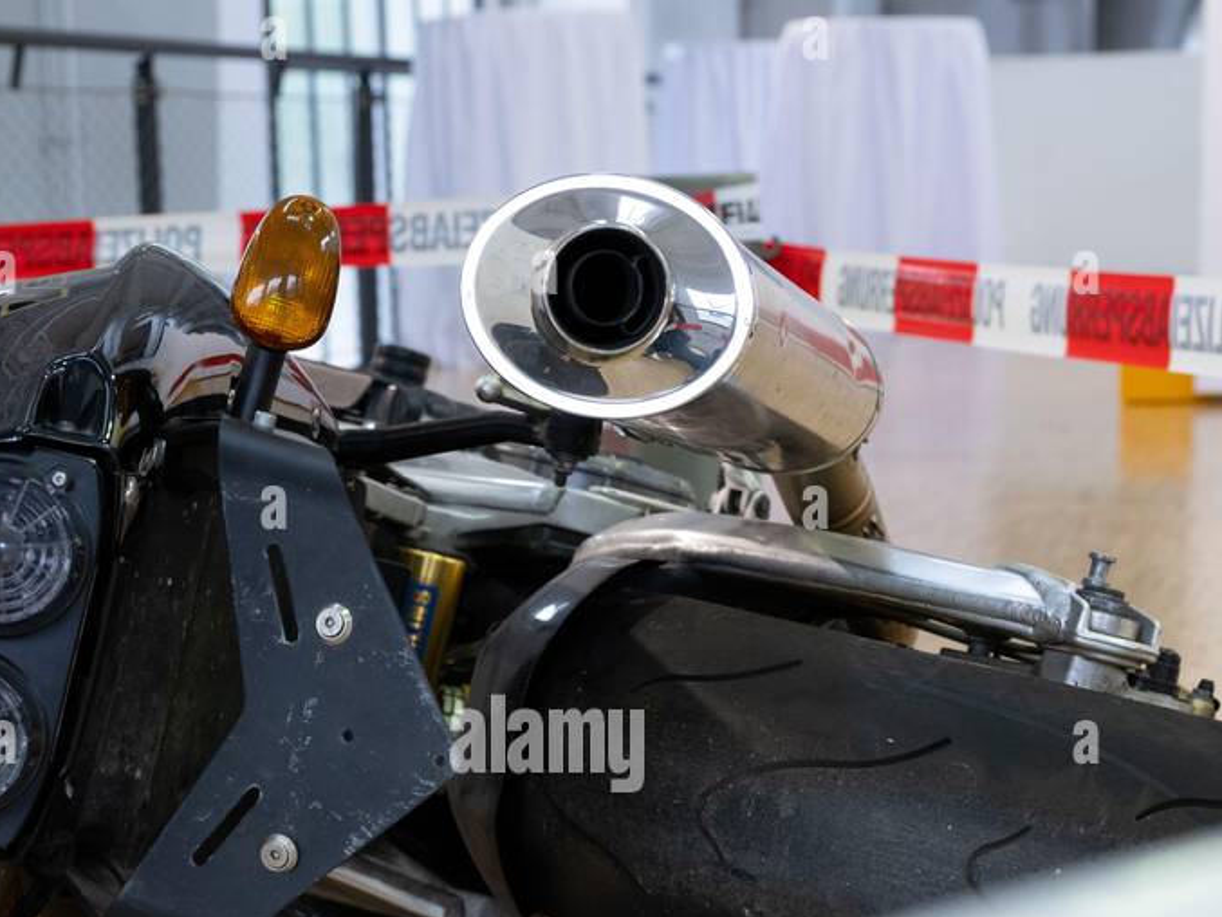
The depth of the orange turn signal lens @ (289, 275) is 200 centimetres.
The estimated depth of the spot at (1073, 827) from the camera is 193 centimetres.
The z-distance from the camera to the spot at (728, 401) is 207 centimetres.
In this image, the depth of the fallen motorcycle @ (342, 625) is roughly 200 centimetres.
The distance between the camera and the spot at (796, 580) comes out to 216 centimetres.
